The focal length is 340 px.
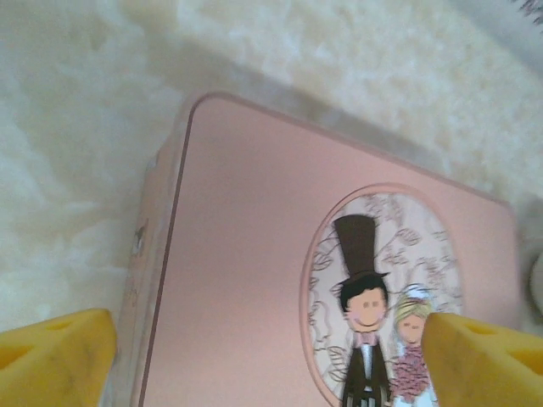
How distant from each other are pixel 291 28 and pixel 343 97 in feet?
0.233

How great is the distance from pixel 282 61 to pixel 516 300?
23.9 centimetres

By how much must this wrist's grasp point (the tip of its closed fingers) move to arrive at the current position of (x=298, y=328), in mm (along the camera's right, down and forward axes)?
(13, 16, 44)

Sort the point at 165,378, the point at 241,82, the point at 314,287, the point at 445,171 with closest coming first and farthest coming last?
the point at 165,378 < the point at 314,287 < the point at 241,82 < the point at 445,171

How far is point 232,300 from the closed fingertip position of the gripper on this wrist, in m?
0.035

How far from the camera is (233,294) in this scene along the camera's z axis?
4.97 inches

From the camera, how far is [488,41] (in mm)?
437

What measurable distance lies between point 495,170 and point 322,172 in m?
0.351

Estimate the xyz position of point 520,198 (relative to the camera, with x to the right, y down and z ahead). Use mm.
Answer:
(325, -10, 421)

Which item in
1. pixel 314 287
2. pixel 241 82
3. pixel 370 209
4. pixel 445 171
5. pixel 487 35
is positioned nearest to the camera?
pixel 314 287

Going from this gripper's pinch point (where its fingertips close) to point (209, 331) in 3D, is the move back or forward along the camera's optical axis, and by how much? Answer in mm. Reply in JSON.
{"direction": "forward", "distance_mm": 26}

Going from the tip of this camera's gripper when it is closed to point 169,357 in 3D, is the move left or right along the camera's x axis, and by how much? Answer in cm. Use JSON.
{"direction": "left", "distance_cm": 3.3}

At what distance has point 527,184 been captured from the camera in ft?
1.428

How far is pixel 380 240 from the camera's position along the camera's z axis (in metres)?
0.167

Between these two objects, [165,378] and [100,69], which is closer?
[165,378]

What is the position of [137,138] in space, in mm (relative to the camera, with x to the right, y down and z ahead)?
(-77, -41, 200)

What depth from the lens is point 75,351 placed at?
0.078 meters

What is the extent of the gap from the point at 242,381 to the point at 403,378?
88mm

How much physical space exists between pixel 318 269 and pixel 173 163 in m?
0.076

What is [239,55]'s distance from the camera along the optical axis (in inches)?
9.57

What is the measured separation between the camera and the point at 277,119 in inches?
5.75

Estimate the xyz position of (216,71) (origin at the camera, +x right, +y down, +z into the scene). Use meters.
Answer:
(-0.034, -0.094, 0.232)

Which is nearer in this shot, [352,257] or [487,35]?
[352,257]

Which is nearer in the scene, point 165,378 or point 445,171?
point 165,378

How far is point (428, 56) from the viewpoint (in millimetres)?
363

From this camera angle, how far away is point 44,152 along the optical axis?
6.89 inches

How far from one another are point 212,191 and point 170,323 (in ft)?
0.162
